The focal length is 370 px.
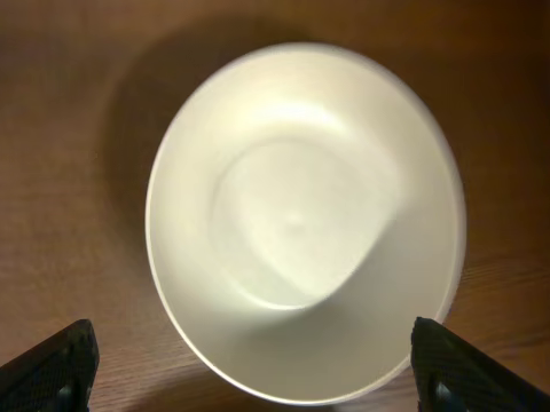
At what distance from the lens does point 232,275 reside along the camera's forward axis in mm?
243

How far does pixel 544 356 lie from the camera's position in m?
0.357

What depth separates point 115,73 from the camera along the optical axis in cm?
22.4

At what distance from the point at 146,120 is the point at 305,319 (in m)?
0.167

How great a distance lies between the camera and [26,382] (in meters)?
0.066

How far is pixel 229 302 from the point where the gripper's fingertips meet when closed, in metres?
0.149

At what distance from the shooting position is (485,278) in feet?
1.103

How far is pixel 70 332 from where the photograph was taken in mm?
83

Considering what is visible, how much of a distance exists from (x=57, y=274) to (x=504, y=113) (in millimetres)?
396

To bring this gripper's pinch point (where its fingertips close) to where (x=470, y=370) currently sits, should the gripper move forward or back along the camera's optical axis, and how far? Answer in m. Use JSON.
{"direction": "back", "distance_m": 0.023}

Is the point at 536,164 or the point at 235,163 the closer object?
the point at 235,163

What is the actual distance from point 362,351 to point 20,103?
0.817ft

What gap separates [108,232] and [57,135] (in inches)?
2.53

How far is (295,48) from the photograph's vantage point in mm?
221

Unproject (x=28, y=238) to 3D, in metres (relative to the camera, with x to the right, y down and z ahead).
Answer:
(-0.139, 0.018, 0.198)

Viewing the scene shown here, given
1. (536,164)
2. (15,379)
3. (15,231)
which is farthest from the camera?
(536,164)

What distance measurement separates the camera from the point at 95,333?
20.8 centimetres

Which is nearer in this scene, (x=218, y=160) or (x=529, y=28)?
(x=218, y=160)

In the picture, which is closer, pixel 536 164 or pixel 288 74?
pixel 288 74

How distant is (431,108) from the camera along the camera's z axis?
0.327 m

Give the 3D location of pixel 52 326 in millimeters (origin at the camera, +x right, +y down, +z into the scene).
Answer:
(-125, 68, 199)

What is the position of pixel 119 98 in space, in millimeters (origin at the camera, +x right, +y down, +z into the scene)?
(-97, -67, 224)

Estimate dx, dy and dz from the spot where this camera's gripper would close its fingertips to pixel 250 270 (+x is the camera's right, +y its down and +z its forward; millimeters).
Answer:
(-9, 8, 153)

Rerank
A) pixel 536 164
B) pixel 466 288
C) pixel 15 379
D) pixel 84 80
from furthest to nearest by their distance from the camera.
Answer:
pixel 536 164 > pixel 466 288 > pixel 84 80 > pixel 15 379

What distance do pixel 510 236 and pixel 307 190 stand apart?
216 mm

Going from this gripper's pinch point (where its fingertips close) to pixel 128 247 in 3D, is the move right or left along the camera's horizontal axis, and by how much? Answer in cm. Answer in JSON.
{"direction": "left", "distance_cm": 8.1}

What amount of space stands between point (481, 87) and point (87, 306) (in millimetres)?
373
